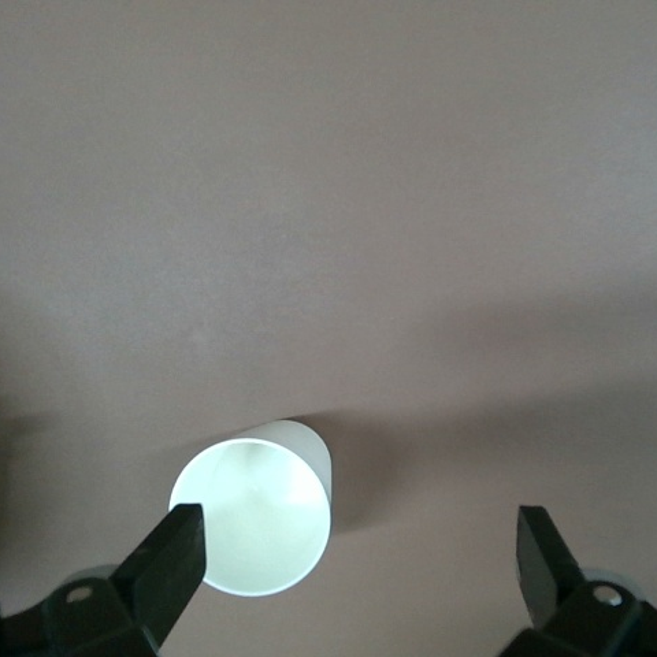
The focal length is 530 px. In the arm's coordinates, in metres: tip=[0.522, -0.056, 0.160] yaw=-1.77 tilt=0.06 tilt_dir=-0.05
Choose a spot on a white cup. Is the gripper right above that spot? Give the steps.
White cup: pixel (260, 485)
Where the gripper would land: (380, 426)
Error right in the image ≈ -0.075 m
Error up in the image ≈ -0.036 m
Image right, in the arm's axes = (cos(yaw), sin(yaw)) = (cos(-1.77), sin(-1.77)) = (-0.198, -0.980)
Image up, in the arm's axes = (-sin(yaw), cos(yaw)) = (0.980, -0.198)
Move = error right × image right + error up × image up = -0.075 × (-0.198, -0.980) + (-0.036) × (0.980, -0.198) = (-0.020, 0.081) m
Target = tip + move = (0.522, -0.056) + (-0.020, 0.081) = (0.502, 0.025) m
Distance to move = √((-0.020)² + 0.081²) = 0.083 m
Lined up (within 0.02 m)? 0.083 ≥ 0.02, so no
